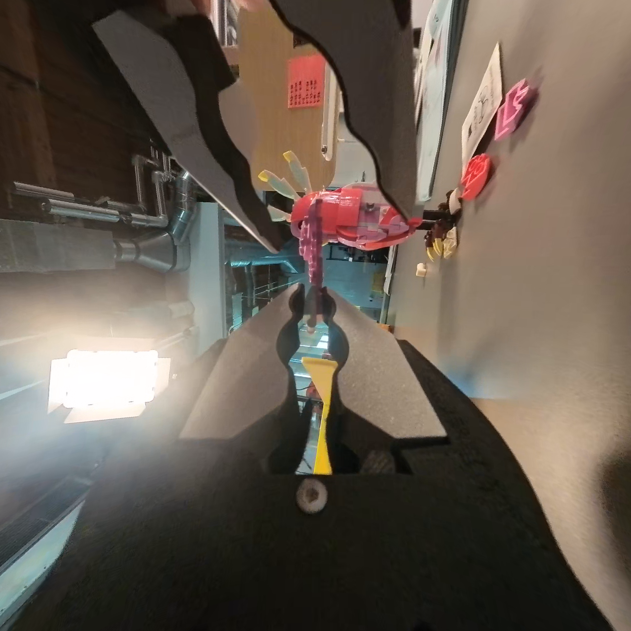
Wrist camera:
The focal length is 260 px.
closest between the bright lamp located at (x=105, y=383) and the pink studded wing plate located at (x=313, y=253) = pink studded wing plate
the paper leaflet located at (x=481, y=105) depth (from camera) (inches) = 6.5
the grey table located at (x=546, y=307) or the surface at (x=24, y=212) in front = grey table located at (x=546, y=307)
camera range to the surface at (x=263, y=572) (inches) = 1.6
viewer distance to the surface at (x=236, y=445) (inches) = 2.5
